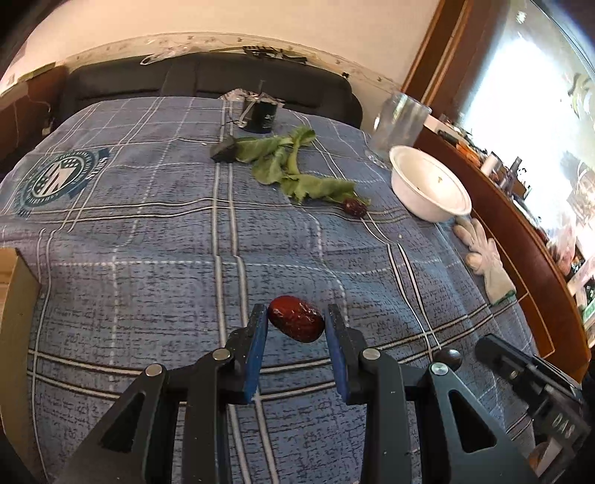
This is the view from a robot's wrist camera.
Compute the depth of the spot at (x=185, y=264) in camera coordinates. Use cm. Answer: The spot at (x=185, y=264) has a depth from the camera of 12.9 centimeters.
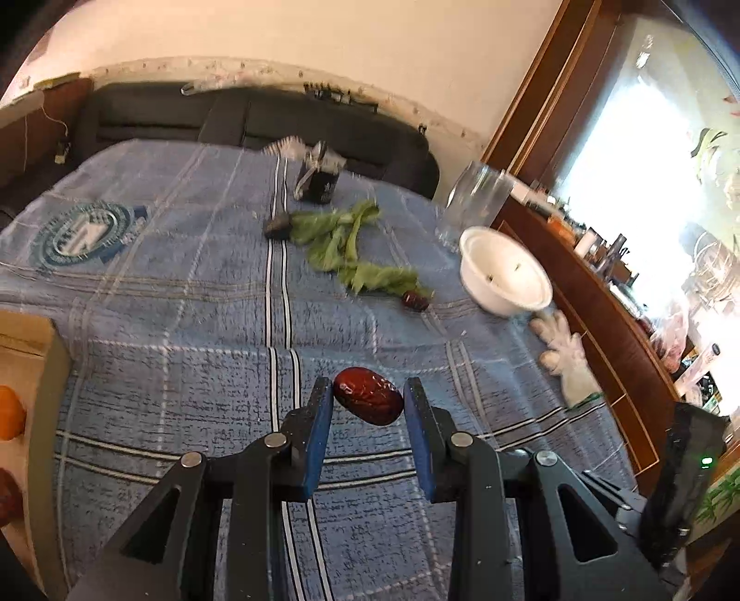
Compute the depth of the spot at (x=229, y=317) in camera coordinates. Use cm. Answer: The spot at (x=229, y=317) has a depth from the camera of 19.3 centimeters.
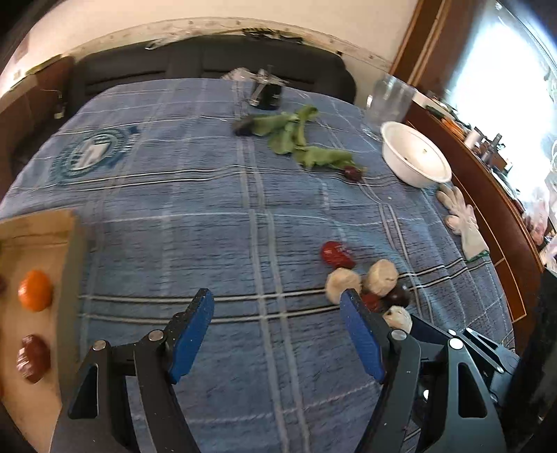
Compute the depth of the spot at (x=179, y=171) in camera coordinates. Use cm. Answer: The spot at (x=179, y=171) has a depth from the camera of 21.0 centimeters.
